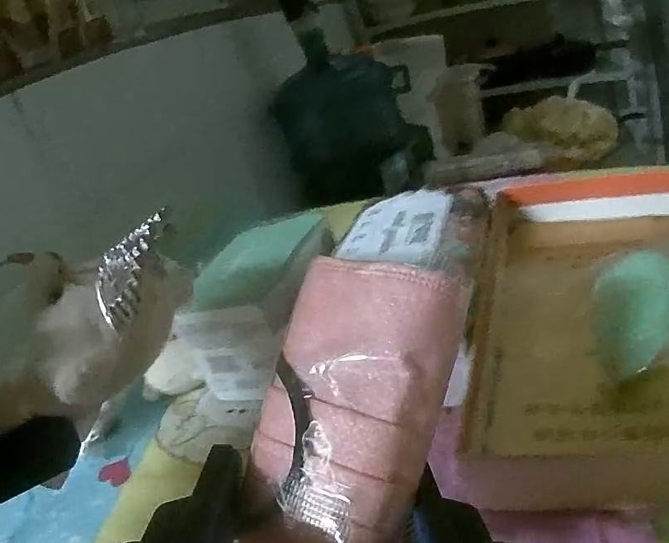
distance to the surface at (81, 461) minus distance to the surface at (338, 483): 18.2 cm
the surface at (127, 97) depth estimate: 64.9 cm
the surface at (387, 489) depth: 8.9 cm
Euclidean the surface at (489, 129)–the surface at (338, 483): 162.6 cm
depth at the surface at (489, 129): 155.4 cm
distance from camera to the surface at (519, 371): 22.4 cm
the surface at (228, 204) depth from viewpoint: 85.6 cm
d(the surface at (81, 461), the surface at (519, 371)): 26.1 cm
